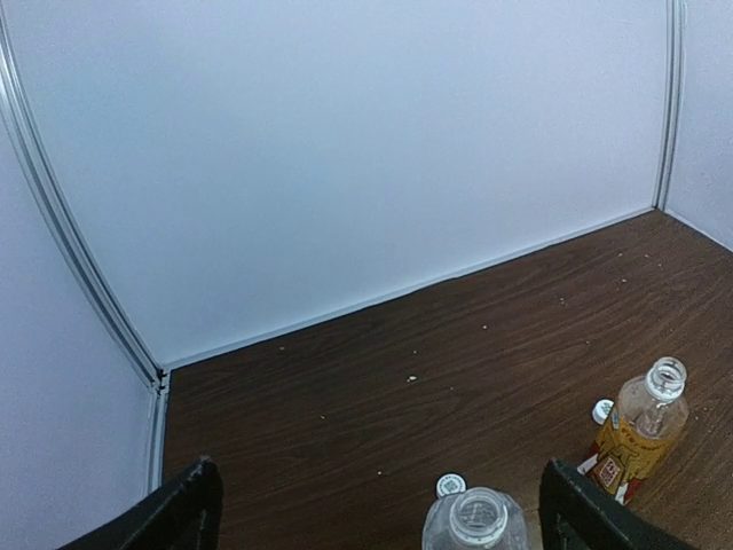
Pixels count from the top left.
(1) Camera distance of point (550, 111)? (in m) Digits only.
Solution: 0.585
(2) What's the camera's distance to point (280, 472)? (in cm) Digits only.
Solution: 40.4
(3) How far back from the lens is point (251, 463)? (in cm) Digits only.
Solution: 41.7
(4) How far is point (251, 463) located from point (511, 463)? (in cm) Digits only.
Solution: 30.2
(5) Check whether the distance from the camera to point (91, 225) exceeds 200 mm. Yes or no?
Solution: Yes.
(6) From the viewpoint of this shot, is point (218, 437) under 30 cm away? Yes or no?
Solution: No.
